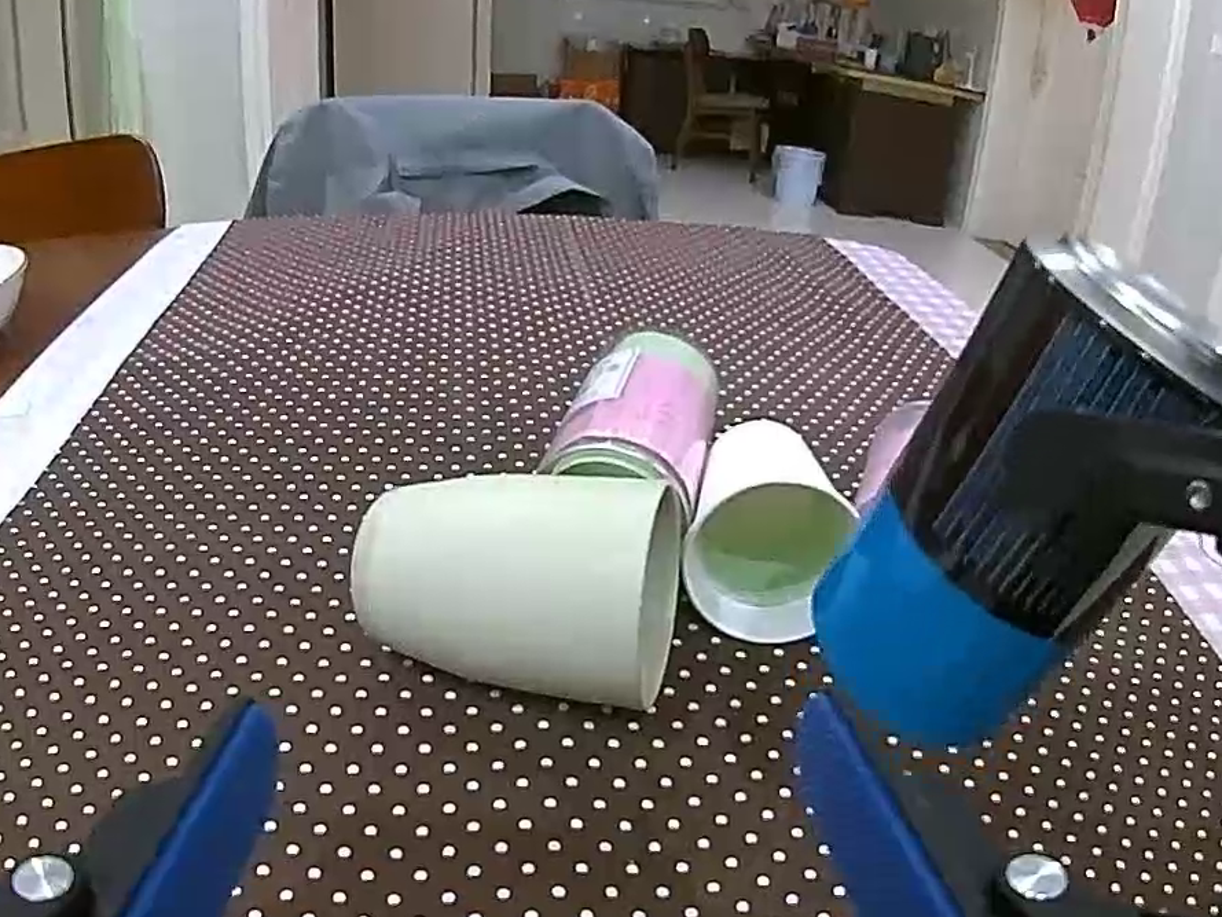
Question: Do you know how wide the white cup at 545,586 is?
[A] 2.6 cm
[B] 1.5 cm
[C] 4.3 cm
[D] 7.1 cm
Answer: [D] 7.1 cm

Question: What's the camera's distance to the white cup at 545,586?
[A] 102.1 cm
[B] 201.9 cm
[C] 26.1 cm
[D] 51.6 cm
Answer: [C] 26.1 cm

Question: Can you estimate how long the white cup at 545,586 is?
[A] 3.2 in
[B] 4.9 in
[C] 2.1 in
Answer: [B] 4.9 in

